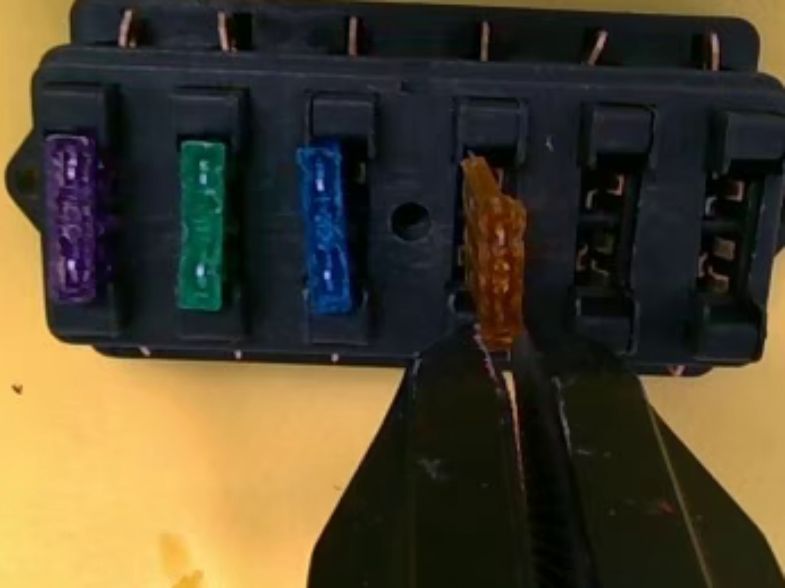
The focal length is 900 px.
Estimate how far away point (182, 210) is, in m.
0.11
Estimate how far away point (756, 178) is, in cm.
11.3
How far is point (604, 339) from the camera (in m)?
0.12
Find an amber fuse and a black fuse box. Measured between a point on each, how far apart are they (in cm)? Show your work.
Amber fuse: pixel (495, 250), depth ~ 10.6 cm
Black fuse box: pixel (398, 303), depth ~ 11.5 cm
Gap across the image ~ 1.4 cm
Depth gap = 11.5 - 10.6 = 0.9 cm
Distance = sqrt(gap across the image**2 + depth gap**2) = sqrt(1.4**2 + 0.9**2) = 1.7 cm
